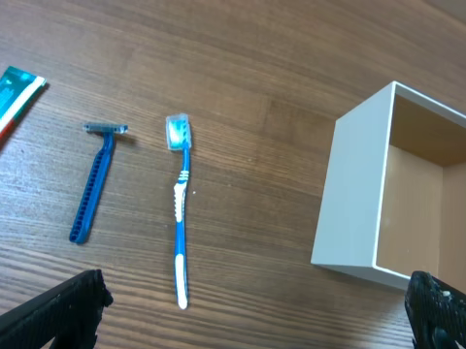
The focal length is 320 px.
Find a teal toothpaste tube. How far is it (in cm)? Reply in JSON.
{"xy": [19, 83], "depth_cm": 28.3}
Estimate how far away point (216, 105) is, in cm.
35.2
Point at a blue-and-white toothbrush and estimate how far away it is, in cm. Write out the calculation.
Location: (177, 121)
Opposite edges: (178, 114), (178, 305)
Apparent size = 305 − 114 = 191 px
Real size ≈ 18.4 cm
Distance = focal length × real size ÷ apparent size = 320 × 18.4 ÷ 191 = 30.8 cm
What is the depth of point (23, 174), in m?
0.27
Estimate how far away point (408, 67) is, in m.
0.47
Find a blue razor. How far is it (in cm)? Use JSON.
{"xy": [106, 129], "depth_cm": 29.4}
